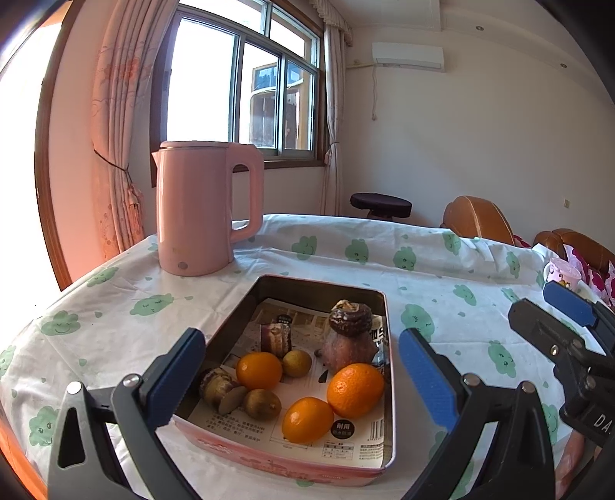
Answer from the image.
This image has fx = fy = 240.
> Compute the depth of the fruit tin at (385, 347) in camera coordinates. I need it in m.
The fruit tin at (385, 347) sits about 0.19 metres away.
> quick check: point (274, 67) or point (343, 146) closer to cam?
Point (274, 67).
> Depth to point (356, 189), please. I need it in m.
Maybe 2.50 metres.
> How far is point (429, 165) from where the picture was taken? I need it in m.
Depth: 2.05 metres.
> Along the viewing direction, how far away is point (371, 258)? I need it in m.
Estimated at 0.42 metres.
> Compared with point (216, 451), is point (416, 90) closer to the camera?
No.
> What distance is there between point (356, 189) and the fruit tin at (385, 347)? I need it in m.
roughly 2.54 metres
